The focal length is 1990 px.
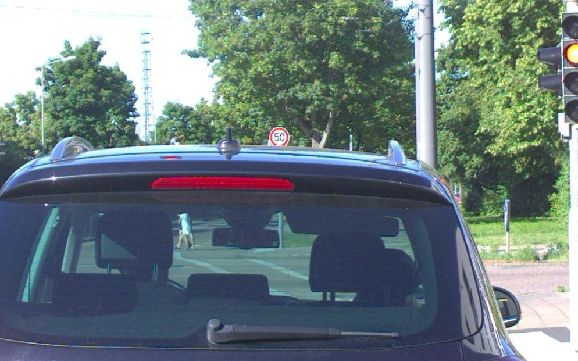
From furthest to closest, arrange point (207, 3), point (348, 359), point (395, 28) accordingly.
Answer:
point (207, 3) → point (395, 28) → point (348, 359)

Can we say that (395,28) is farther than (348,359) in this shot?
Yes

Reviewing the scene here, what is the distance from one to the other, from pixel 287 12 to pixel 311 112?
4302 millimetres

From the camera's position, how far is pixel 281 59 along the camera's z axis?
67.4 m

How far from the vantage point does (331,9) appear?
69.7 meters

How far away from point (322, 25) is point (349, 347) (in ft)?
202

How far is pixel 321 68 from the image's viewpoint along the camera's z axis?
6777 centimetres

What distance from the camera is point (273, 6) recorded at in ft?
219

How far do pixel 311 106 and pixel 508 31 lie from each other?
58.3 ft

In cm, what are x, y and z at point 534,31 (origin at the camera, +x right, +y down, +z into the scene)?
(606, -366, 4910)

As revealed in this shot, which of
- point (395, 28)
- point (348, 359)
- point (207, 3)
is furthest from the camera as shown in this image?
point (207, 3)

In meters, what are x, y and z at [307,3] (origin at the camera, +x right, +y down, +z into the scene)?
(0.62, -5.87, 66.50)

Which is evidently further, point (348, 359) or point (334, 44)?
point (334, 44)

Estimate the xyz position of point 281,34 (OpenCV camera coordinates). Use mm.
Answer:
(-249, -4886, 67224)

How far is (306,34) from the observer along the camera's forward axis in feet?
218

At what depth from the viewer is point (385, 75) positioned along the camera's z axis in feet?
226

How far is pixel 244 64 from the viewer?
6814 centimetres

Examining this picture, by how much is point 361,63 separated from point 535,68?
1758cm

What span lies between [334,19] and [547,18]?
1544 centimetres

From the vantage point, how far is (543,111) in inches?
1928

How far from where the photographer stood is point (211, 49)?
70.2 meters

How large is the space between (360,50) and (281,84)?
306 cm
